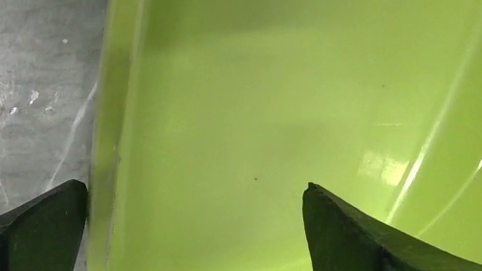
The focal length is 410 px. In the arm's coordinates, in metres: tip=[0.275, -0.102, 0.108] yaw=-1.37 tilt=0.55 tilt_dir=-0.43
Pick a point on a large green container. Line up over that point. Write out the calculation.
Large green container: at (353, 50)
Going straight down, the gripper lands at: (145, 108)
Gap right in the picture ≈ 0.128 m
Gap up in the picture ≈ 0.022 m
Picture right, in the arm's axes = (cos(yaw), sin(yaw)) = (cos(-1.37), sin(-1.37)) = (0.199, -0.980)
Picture up, in the arm's axes = (-sin(yaw), cos(yaw)) = (0.980, 0.199)
Move = gap right × picture right + gap up × picture up = 0.128 × (0.199, -0.980) + 0.022 × (0.980, 0.199) = (0.047, -0.121) m
Target = tip + move = (0.275, -0.102) + (0.047, -0.121) = (0.322, -0.223) m
Length of the move = √(0.047² + (-0.121)²) = 0.130 m
Lined up to begin with (within 0.02 m)? 0.130 ≥ 0.02, so no
